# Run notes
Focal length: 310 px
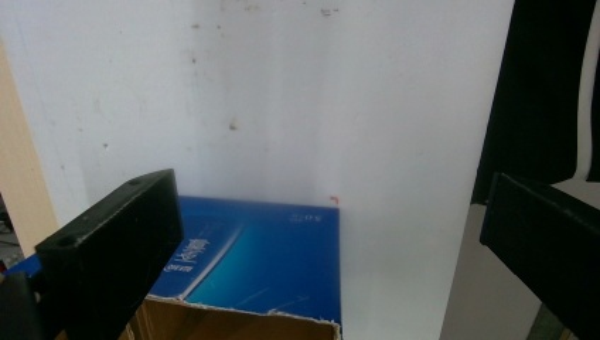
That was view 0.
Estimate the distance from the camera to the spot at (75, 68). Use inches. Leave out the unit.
13

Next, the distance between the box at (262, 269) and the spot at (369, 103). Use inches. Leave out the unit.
7

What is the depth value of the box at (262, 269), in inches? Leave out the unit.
9

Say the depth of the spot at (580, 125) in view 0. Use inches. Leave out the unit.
15

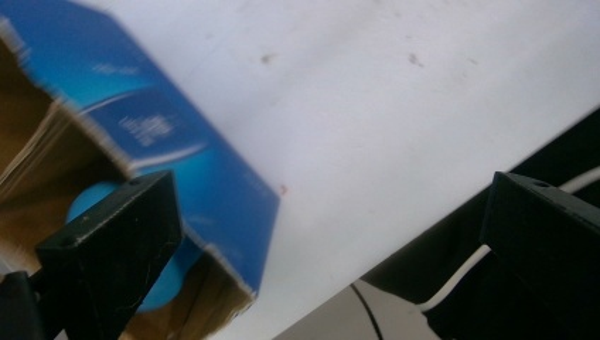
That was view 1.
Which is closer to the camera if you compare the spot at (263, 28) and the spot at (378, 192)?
spot at (263, 28)

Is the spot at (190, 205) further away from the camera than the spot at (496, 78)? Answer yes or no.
No.

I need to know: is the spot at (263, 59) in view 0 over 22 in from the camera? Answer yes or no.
No.

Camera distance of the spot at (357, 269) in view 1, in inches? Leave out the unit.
15

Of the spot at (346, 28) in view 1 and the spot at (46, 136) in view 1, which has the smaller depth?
spot at (46, 136) in view 1

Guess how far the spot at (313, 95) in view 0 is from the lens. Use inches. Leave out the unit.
12

